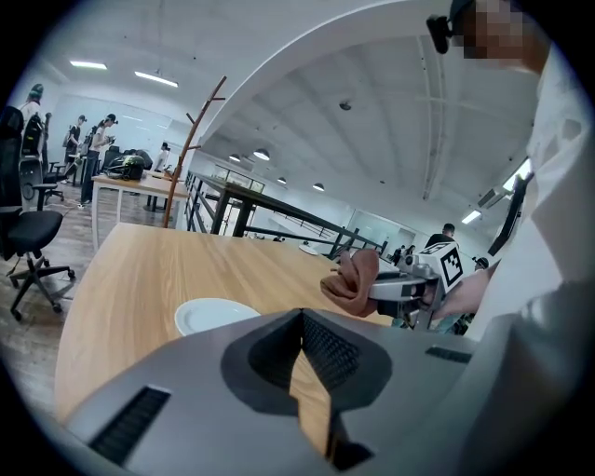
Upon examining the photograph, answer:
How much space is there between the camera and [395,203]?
14.886 feet

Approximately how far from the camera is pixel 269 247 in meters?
0.774

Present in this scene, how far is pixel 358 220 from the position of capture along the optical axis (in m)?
5.296

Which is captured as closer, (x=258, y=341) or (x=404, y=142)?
(x=258, y=341)

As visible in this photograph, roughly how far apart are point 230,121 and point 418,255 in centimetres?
575.0

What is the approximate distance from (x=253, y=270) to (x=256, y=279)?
0.056 m

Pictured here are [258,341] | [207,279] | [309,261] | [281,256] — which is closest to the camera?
[258,341]

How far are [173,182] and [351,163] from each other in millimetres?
5148

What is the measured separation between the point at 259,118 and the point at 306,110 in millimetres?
1561

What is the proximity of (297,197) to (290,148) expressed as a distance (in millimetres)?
2283

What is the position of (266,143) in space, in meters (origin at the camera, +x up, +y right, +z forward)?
(3.582, -1.171, 4.697)

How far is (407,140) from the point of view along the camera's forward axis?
236.4cm

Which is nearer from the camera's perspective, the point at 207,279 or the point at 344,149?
the point at 207,279

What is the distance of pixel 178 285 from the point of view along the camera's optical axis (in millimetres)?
257

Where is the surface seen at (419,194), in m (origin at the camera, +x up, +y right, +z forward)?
(1.618, 4.471, 4.064)

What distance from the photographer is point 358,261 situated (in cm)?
18.1

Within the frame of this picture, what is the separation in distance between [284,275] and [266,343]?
0.481 m

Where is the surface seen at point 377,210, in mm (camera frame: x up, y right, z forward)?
(1065, 3034, 4847)

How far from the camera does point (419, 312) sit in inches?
6.99

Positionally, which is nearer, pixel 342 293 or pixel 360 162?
pixel 342 293

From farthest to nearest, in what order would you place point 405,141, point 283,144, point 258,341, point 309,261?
point 283,144 → point 405,141 → point 309,261 → point 258,341

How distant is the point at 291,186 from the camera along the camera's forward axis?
6.490 m

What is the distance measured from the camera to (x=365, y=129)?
9.039 ft
